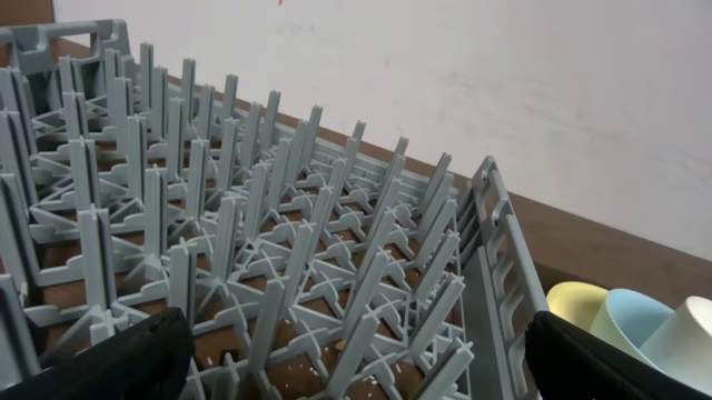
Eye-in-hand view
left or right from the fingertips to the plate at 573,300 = Right.
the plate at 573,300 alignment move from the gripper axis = Right: 23 cm and down: 20 cm.
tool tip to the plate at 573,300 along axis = 23 cm.
